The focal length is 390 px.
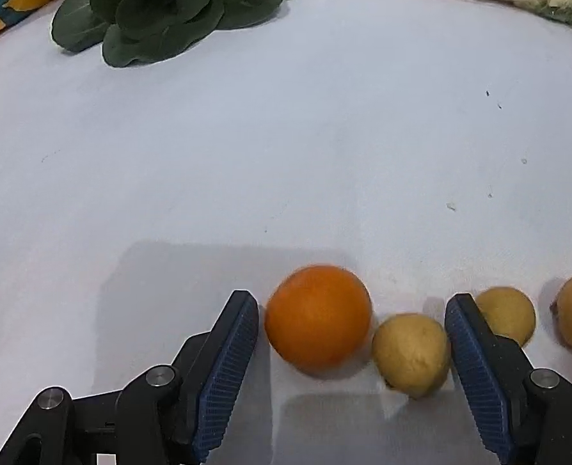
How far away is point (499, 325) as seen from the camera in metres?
0.10

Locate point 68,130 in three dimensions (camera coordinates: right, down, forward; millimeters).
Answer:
(-117, -51, 181)

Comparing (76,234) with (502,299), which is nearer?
(502,299)

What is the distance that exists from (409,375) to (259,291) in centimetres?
5.7

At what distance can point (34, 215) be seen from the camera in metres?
0.15

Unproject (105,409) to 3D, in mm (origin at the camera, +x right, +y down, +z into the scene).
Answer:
(-42, 40, 77)

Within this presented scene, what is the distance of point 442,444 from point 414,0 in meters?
0.28

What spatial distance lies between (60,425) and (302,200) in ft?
0.38

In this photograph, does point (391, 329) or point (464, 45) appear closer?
point (391, 329)

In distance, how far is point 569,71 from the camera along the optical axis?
20.4 cm

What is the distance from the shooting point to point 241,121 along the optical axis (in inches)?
6.96

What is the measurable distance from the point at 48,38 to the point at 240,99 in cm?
19.8

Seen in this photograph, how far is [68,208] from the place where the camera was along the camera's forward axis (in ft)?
0.51

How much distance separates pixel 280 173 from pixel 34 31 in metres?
0.28

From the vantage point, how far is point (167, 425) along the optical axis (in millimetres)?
72

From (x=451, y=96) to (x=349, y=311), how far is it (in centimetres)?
14.2

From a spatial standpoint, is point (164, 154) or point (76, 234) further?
point (164, 154)

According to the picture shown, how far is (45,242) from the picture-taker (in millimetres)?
146

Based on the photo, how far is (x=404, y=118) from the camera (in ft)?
0.58

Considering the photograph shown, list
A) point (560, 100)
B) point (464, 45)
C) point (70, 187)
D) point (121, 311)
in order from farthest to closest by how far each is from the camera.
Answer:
point (464, 45) > point (560, 100) > point (70, 187) > point (121, 311)

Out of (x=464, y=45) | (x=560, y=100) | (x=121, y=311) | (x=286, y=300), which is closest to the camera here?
(x=286, y=300)

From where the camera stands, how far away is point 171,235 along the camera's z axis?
0.15 meters

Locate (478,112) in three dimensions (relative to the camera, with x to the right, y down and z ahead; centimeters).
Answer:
(9.8, -6.2, 17.8)
